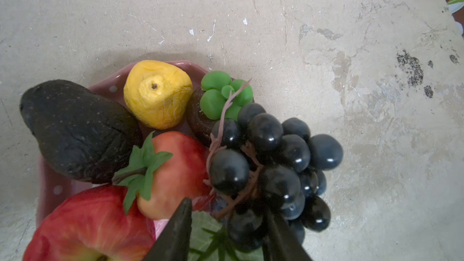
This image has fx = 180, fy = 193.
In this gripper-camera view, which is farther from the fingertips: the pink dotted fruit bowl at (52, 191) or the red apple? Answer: the pink dotted fruit bowl
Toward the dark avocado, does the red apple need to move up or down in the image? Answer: up
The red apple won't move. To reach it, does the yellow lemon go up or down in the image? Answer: down
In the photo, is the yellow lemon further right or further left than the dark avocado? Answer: right
